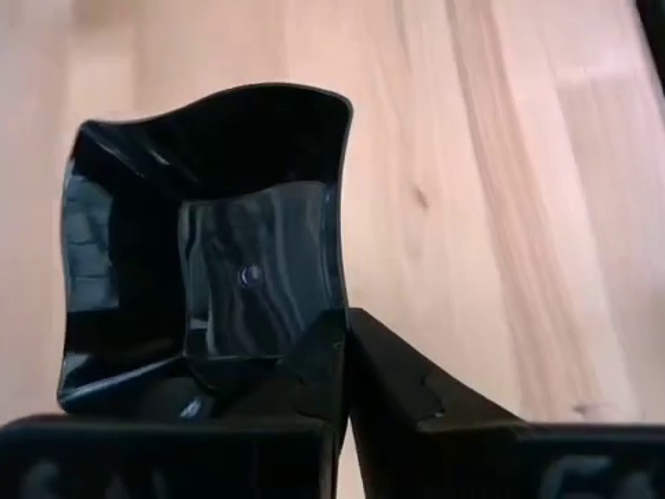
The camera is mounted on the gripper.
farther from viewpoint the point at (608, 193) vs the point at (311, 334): The point at (608, 193)
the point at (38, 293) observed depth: 239 mm
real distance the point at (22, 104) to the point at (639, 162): 350 mm
